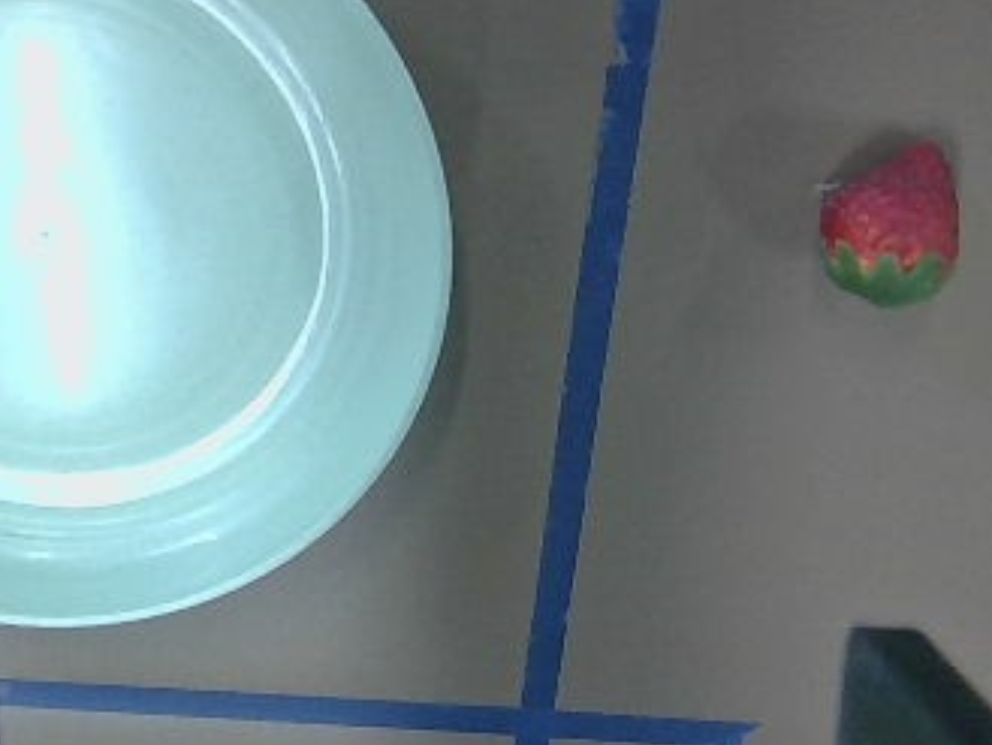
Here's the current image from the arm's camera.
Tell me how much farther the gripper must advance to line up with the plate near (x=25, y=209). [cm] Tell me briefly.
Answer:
That'd be 18.9 cm.
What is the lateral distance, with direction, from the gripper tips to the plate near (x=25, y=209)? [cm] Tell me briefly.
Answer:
Should be 8.5 cm left.
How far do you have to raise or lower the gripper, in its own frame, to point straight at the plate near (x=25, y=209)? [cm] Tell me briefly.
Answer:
That's 2.8 cm up, gripper frame.
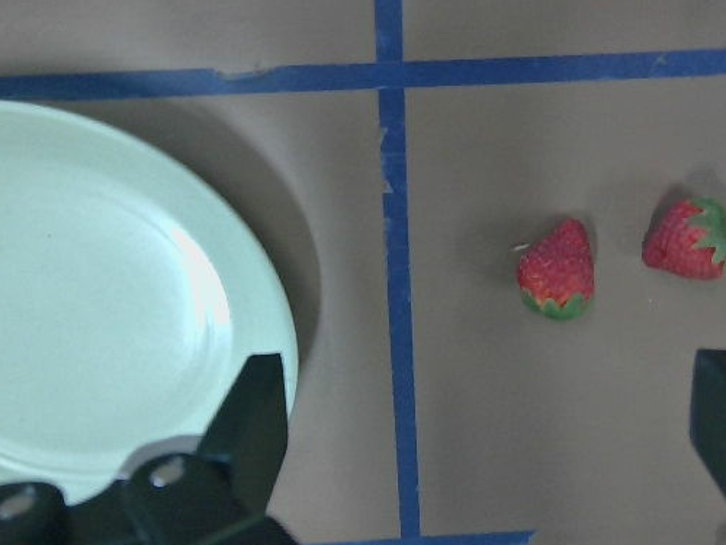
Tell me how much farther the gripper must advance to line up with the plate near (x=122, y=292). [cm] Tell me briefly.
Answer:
That'd be 10.5 cm.
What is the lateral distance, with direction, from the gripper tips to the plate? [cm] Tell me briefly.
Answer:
Should be 13.9 cm left.
